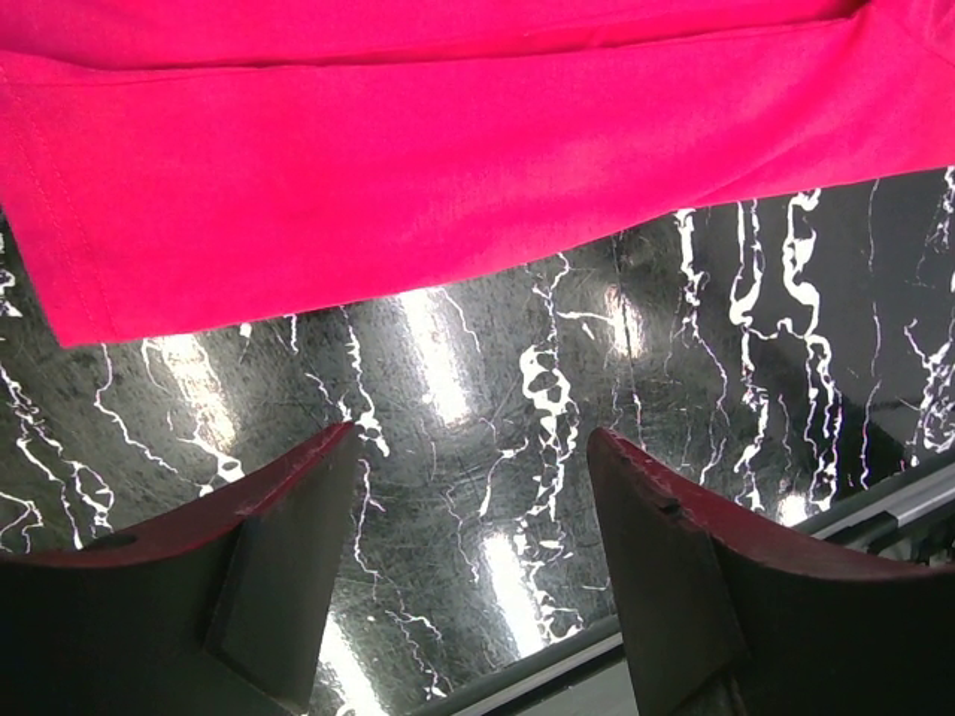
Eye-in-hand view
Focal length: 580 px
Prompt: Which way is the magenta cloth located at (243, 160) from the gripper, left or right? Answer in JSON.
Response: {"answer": "left"}

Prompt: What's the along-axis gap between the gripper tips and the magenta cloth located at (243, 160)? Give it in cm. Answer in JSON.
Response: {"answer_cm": 11.9}

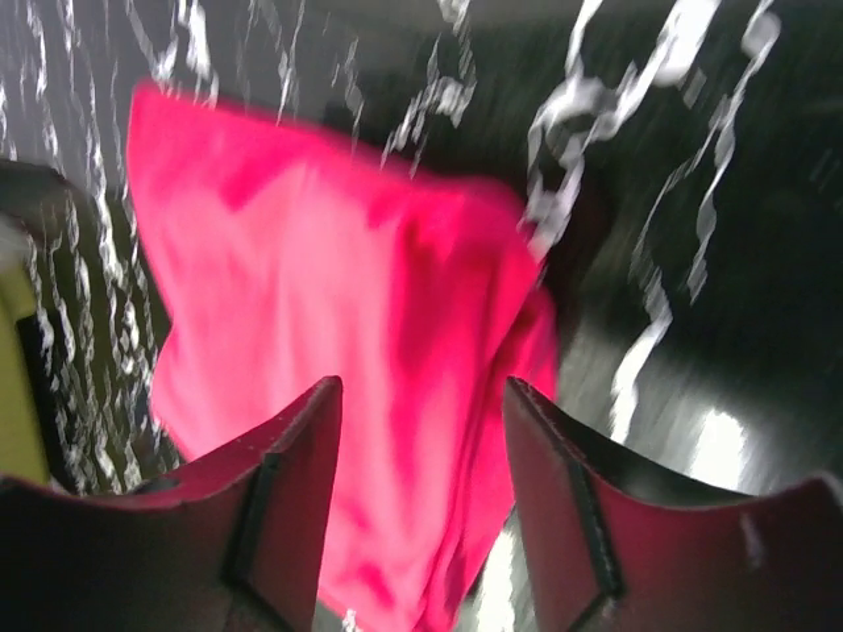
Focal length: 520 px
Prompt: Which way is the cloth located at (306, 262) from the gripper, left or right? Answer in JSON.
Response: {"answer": "left"}

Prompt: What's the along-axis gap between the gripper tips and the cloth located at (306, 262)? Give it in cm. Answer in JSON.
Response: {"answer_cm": 5.4}

